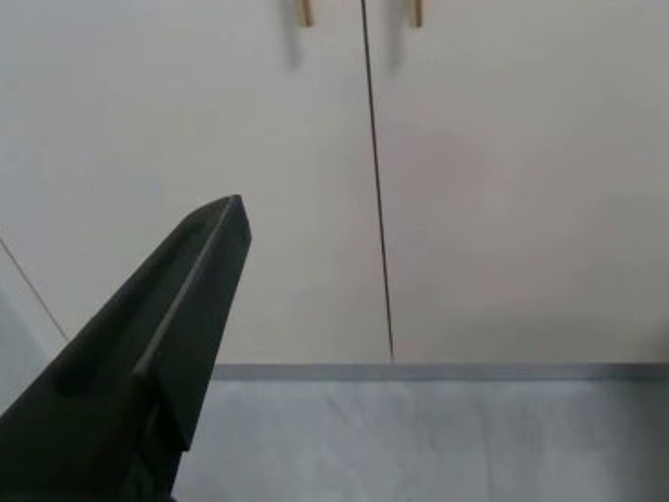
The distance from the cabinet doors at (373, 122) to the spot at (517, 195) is 14.2 cm.
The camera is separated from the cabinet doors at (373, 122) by 47.2 cm.
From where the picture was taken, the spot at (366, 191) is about 52.0 cm away.
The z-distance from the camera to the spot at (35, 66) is 48.6 cm.
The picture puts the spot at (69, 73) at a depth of 48.3 cm.
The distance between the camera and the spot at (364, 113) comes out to 46.4 cm.
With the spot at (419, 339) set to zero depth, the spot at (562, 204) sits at -16.1 cm.
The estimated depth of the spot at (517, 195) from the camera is 50.1 cm.
